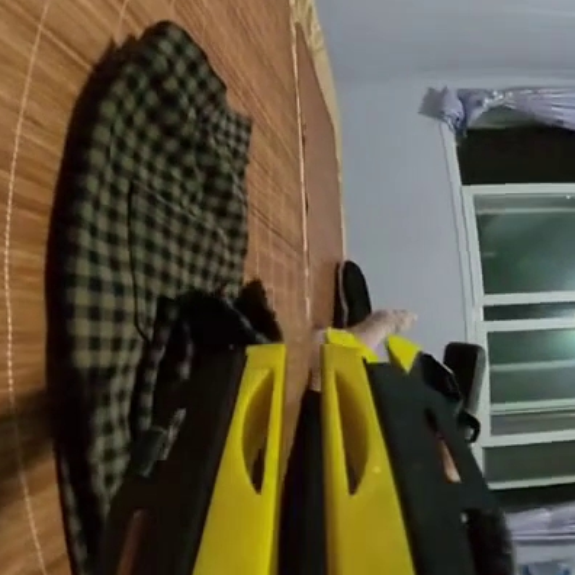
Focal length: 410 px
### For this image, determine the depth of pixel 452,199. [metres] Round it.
2.49

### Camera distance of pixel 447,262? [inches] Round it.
95

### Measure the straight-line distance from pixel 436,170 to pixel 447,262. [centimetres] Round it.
62

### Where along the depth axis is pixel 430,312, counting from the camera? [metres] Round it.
2.37

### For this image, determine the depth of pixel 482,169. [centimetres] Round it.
266

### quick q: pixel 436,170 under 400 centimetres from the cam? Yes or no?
Yes.

